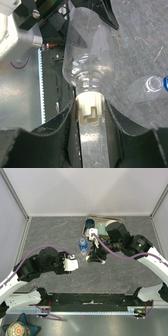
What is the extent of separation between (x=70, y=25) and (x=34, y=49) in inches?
3.44

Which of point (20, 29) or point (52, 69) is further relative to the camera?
point (52, 69)

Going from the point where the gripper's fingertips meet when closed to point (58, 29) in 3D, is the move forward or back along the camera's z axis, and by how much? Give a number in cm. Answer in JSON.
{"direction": "forward", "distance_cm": 6.7}

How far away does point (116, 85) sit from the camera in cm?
47.6

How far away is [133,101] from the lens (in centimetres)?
44.4

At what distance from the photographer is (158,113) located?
434 mm

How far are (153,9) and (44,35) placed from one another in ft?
1.62

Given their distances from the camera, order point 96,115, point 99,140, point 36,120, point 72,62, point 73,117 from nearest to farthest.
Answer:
point 73,117
point 96,115
point 72,62
point 99,140
point 36,120

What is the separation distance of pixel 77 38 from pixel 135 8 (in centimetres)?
46.4

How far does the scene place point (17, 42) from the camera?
0.11 m

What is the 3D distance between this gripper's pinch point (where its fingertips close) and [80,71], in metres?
0.04

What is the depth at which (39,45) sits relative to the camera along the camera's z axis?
0.394 ft

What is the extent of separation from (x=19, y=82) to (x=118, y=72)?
0.38 m

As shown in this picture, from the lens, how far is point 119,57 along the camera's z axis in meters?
0.49

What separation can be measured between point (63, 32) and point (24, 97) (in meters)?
0.39

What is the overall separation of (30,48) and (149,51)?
1.524 feet

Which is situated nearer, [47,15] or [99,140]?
[47,15]

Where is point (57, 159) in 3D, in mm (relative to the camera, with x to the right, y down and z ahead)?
(-11, 33, 60)

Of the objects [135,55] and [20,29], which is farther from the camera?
[135,55]

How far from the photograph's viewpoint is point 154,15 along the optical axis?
0.49m

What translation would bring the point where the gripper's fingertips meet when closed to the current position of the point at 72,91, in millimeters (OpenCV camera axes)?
(-50, 5, 354)

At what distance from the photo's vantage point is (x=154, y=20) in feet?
1.62

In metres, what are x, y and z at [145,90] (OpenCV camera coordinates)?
(0.132, 0.014, 0.282)

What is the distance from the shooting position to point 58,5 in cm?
14.1

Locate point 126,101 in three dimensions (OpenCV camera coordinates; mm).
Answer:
(147, 62, 460)

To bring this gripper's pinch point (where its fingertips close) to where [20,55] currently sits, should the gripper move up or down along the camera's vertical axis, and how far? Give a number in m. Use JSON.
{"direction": "up", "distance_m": 0.046}

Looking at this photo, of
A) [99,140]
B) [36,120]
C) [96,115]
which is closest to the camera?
[96,115]
